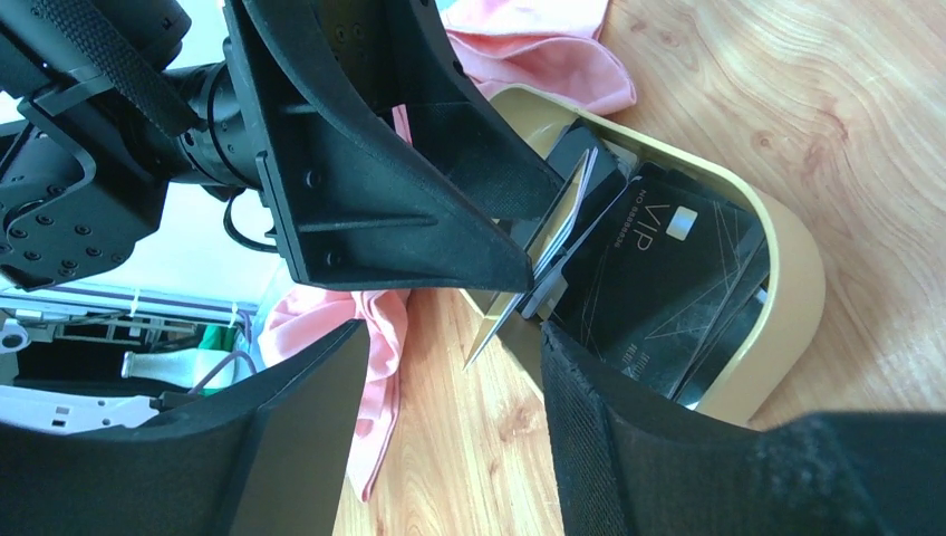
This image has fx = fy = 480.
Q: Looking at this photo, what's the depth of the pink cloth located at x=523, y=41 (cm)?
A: 24.9
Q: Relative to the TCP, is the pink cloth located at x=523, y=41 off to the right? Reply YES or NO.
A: YES
